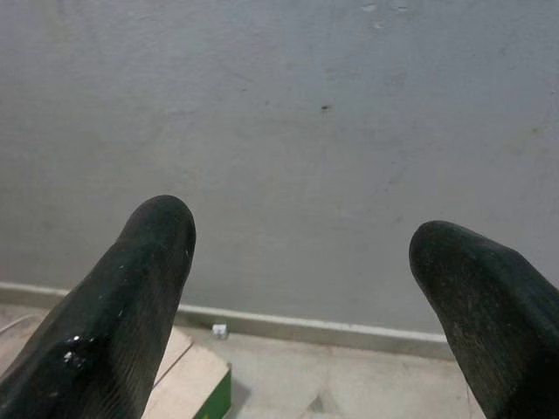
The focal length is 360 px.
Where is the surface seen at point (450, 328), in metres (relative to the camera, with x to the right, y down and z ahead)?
(0.039, 0.028, 0.083)

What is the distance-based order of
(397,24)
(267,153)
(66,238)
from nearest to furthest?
(397,24) → (267,153) → (66,238)

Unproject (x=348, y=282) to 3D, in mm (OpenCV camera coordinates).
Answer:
(146, 167, 815)

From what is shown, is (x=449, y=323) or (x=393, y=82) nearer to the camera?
(x=449, y=323)

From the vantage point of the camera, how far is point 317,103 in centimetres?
58.7

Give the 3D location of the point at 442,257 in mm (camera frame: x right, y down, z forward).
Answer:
(39, 12, 88)

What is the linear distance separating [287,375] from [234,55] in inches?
28.67

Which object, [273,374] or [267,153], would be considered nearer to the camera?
[267,153]

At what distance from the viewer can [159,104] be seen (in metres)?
0.609

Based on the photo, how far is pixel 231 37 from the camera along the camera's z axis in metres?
0.538

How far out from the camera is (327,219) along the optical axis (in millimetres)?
719

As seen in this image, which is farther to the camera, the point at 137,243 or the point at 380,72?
the point at 380,72

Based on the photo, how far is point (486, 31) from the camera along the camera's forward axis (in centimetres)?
50.3

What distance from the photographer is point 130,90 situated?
59.7cm

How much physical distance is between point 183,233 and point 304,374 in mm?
887

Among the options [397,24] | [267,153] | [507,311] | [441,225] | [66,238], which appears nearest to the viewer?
[507,311]

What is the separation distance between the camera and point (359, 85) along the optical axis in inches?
22.22

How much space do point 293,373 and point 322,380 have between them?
74 mm

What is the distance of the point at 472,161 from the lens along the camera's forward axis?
2.070ft

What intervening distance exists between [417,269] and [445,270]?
0.62 inches

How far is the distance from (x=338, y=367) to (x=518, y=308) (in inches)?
36.37

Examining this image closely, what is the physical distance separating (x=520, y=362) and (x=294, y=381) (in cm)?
89.3

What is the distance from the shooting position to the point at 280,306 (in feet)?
2.899
